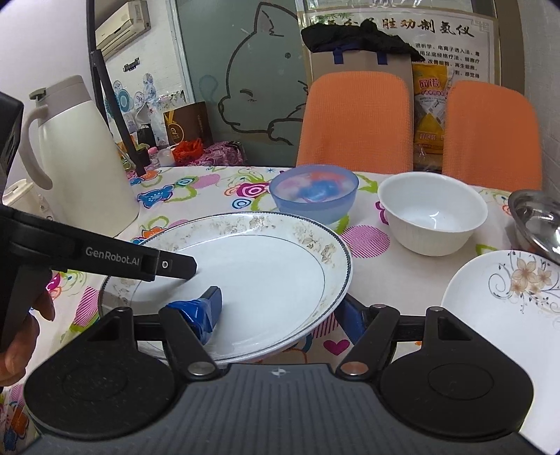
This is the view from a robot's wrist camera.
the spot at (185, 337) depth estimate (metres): 0.070
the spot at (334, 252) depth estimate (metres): 0.153
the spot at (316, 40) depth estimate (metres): 0.882
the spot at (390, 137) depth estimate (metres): 0.683
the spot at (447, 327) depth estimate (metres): 0.073
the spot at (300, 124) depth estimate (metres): 1.387
